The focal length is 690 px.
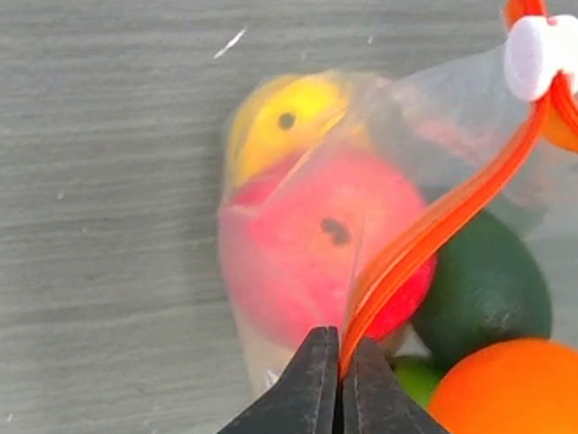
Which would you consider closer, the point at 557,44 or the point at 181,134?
the point at 557,44

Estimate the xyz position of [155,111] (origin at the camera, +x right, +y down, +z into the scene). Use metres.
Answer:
(-0.073, -0.057, 0.391)

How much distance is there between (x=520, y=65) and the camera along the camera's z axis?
0.13 meters

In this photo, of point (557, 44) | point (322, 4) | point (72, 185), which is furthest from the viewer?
point (322, 4)

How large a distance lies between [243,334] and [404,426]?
0.936ft

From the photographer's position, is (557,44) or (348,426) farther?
(557,44)

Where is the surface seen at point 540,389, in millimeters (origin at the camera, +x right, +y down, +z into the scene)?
(81, 56, 213)

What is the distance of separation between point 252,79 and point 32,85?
11.7 cm

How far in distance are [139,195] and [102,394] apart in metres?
0.11

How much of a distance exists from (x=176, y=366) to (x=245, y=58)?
0.18 m

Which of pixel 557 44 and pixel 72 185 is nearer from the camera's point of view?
pixel 557 44

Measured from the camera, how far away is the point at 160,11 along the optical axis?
1.315 ft

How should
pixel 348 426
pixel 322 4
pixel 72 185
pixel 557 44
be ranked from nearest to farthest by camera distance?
pixel 348 426
pixel 557 44
pixel 72 185
pixel 322 4

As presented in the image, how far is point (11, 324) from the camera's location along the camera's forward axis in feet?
1.19

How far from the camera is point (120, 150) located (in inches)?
15.16

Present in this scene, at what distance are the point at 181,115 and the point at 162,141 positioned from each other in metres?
0.02

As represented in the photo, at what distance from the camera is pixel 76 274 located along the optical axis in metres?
0.37

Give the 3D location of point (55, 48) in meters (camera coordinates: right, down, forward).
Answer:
(-0.125, -0.090, 0.388)

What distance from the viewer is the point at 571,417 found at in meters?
0.21

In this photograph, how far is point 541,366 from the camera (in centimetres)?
21.9

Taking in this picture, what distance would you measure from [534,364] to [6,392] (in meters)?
0.27

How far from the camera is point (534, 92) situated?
0.13 meters

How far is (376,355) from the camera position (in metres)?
0.13
